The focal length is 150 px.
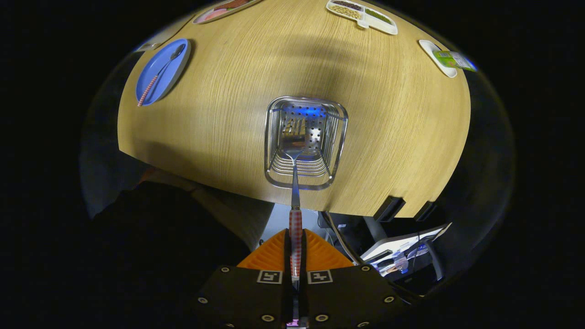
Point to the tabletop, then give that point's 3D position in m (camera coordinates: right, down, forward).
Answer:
(228,119), at (-0.111, -0.097, 0.214)

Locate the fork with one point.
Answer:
(295,182)

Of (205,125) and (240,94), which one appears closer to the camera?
(240,94)

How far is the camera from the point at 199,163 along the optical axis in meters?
0.258

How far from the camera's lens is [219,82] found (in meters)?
0.183

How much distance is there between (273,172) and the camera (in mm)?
262

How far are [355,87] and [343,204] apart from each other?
25.0 cm

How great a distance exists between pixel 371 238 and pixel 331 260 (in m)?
0.763

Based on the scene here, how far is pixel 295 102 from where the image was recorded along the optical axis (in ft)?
0.644

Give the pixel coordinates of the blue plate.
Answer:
[176,75]

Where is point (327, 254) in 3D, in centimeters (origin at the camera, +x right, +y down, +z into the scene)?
(2.2, 6.9, 9.1)

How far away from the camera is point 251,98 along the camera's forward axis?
0.651 feet

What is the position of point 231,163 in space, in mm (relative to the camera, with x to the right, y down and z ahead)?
(-118, -14, 256)

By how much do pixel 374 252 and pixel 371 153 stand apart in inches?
16.59

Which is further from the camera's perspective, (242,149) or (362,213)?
(362,213)

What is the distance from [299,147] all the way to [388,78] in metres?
0.210

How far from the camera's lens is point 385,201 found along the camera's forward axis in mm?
287

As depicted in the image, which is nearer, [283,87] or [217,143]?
[283,87]

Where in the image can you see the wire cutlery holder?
(310, 141)

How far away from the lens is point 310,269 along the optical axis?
0.238 feet

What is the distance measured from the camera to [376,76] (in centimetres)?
16.7
